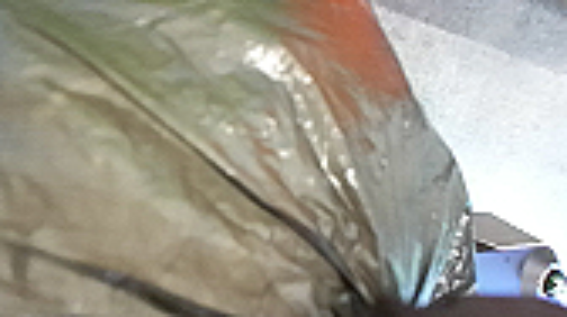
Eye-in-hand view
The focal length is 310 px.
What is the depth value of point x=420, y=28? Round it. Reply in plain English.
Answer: From where the picture was taken, point x=420, y=28 is about 70 centimetres away.
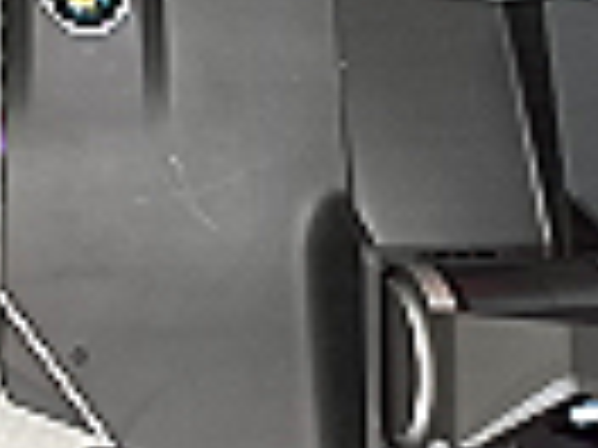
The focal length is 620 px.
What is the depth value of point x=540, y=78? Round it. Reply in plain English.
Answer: From where the picture was taken, point x=540, y=78 is about 53 centimetres away.
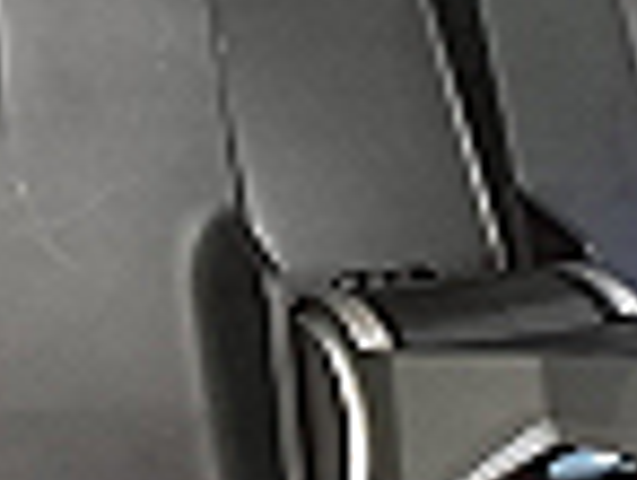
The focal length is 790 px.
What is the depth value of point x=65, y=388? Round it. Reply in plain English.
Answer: From where the picture was taken, point x=65, y=388 is about 39 centimetres away.
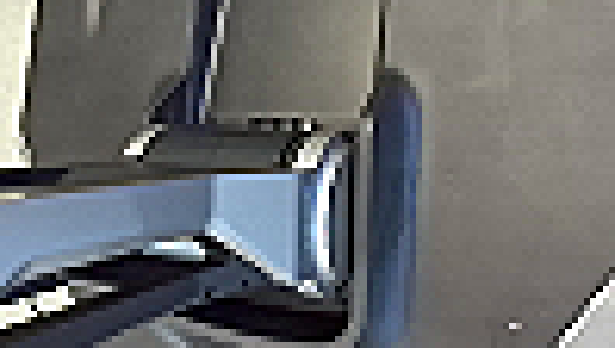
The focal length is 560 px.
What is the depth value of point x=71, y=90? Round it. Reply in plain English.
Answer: From where the picture was taken, point x=71, y=90 is about 60 centimetres away.
